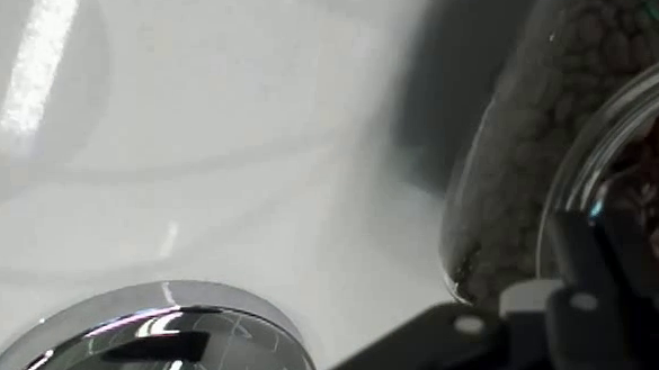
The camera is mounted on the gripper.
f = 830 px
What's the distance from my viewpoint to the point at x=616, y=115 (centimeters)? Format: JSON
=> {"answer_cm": 18.9}
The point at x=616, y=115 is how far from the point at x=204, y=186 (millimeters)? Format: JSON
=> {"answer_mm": 153}
